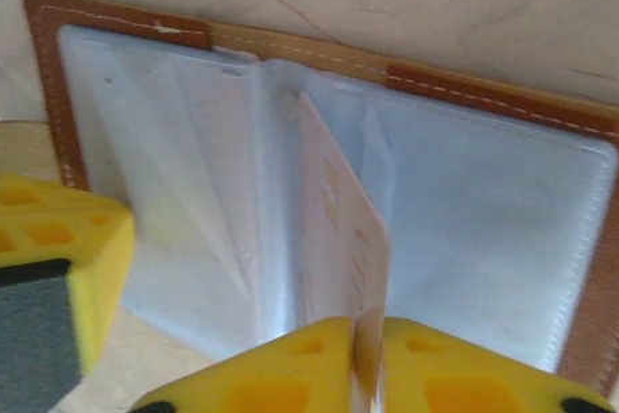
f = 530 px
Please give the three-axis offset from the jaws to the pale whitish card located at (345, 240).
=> 0.4 cm left, 1.3 cm up, 1.2 cm forward.
